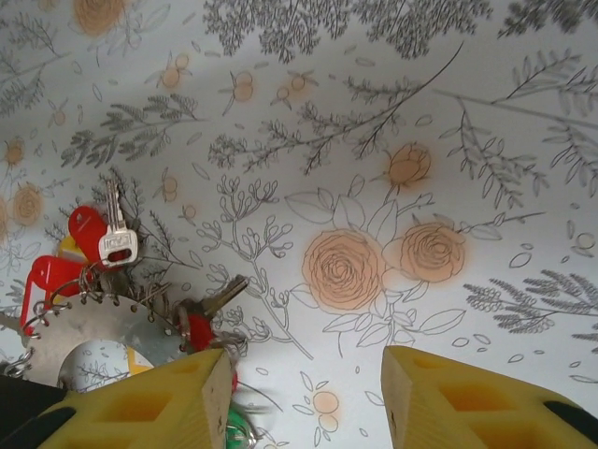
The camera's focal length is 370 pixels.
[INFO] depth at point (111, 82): 219 mm
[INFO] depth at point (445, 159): 157 mm
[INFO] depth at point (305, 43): 177 mm
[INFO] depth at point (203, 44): 197 mm
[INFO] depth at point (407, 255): 163 mm
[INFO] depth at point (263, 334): 187 mm
